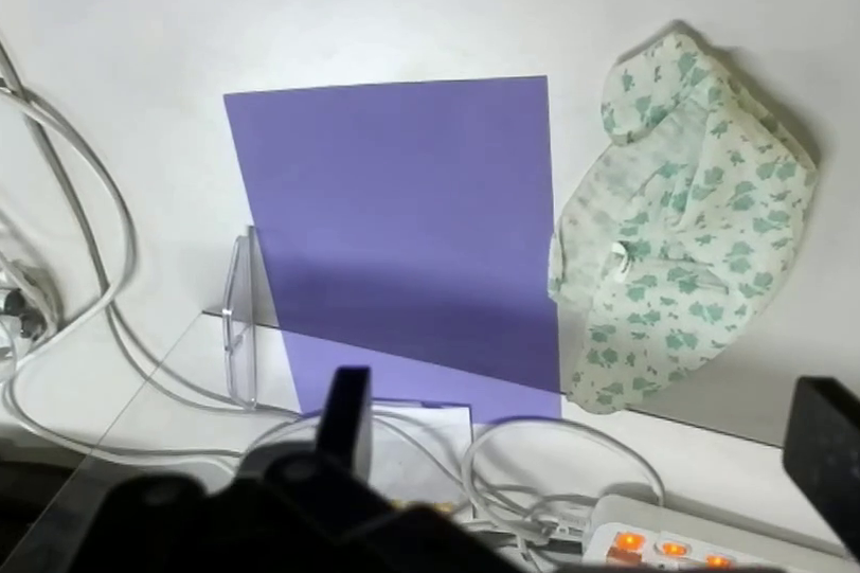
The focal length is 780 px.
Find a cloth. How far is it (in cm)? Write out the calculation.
Pixel: (681, 221)
Opposite edges: (571, 199), (786, 274)
Size in the image = √((786 − 571)² + (274 − 199)²) = 228 px
Real size ≈ 16.9 cm
Depth = focal length × real size ÷ size in the image = 780 × 16.9 ÷ 228 = 57.8 cm
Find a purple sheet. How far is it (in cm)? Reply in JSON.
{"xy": [394, 168], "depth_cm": 62.9}
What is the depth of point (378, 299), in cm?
69.5
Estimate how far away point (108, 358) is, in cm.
78.8
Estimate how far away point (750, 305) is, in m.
0.603
